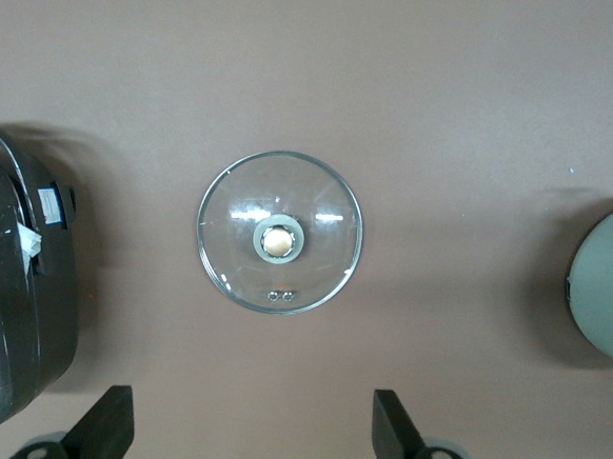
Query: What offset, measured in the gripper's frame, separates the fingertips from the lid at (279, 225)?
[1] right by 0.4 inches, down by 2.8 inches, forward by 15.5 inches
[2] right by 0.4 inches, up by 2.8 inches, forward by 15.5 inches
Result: 2
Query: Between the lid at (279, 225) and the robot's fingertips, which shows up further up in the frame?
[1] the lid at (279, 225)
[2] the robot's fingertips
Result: 1
